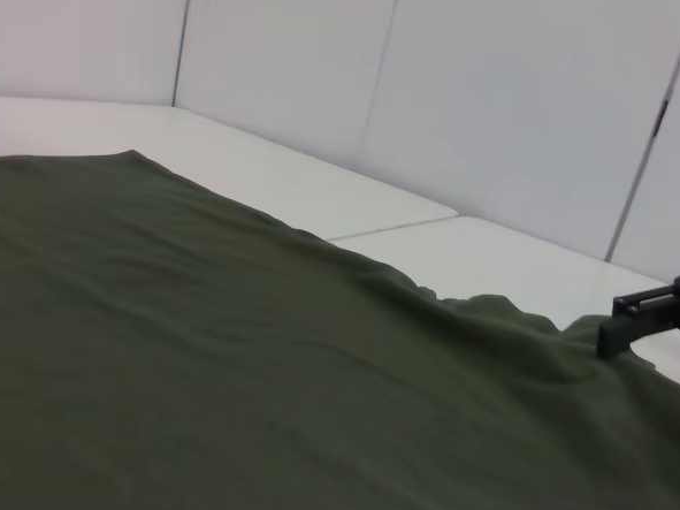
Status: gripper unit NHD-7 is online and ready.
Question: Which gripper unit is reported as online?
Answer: NHD-7

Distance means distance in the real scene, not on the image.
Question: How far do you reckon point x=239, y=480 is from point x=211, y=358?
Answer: 108 millimeters

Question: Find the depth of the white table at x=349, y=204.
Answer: 814 millimeters

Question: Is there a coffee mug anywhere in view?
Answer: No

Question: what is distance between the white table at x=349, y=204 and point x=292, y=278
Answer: 285 millimeters

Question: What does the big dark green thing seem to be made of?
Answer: Fabric

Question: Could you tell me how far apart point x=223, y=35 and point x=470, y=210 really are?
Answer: 483 millimeters

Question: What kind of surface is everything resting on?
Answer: It's a smooth white surface with a visible seam, next to white panels.

